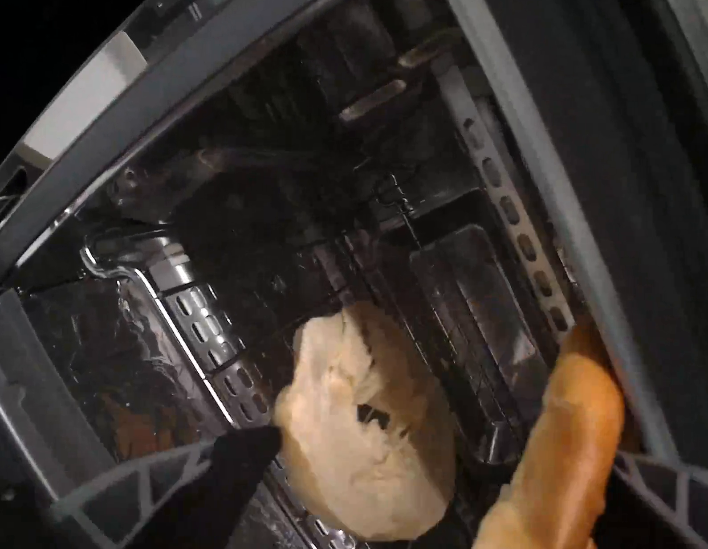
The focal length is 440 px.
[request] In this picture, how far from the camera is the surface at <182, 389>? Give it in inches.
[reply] About 7.9 in.
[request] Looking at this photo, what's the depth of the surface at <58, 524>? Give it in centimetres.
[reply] About 6.4 cm.
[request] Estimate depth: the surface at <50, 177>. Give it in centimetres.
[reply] About 11.7 cm.
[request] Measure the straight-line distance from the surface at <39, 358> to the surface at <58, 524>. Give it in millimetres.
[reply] About 83 mm.
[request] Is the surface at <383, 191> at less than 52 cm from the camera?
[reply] Yes.
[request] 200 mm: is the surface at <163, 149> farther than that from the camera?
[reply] No.
